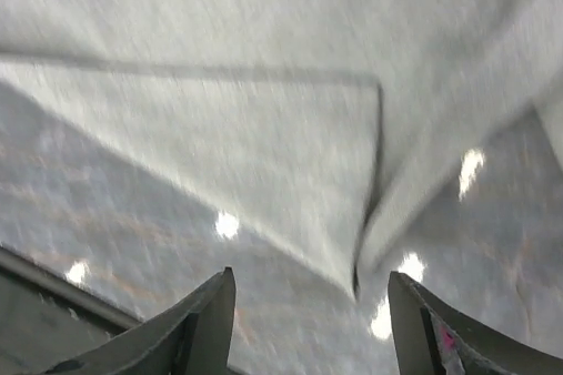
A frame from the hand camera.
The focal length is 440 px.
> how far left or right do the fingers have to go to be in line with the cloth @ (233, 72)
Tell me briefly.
Best guess: 0.04 metres left.
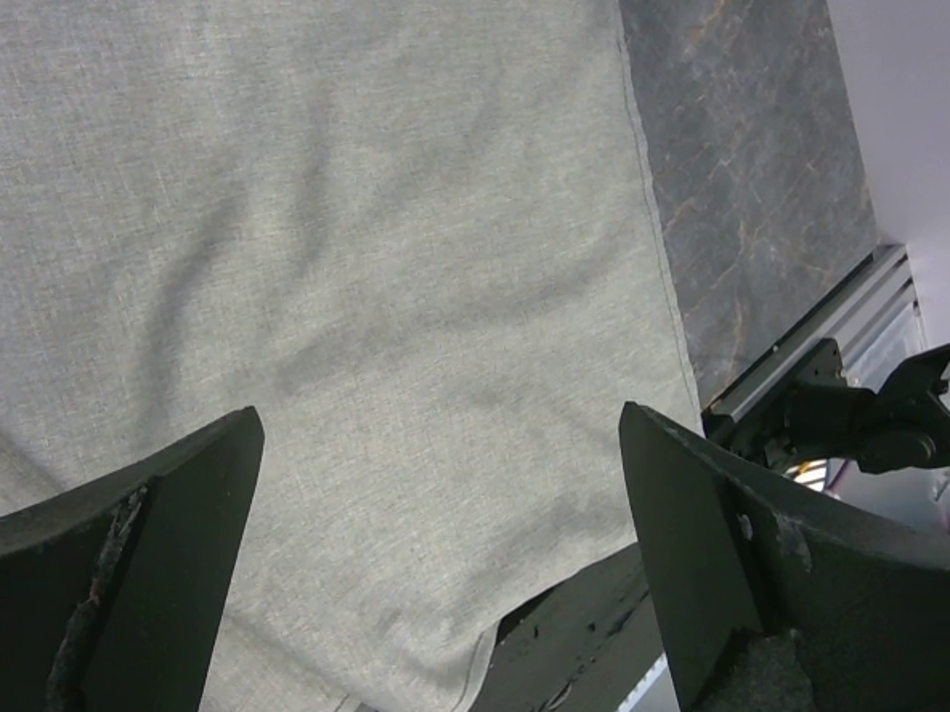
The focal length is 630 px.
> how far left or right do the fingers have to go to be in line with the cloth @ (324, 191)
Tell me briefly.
Best guess: 0.06 metres left.
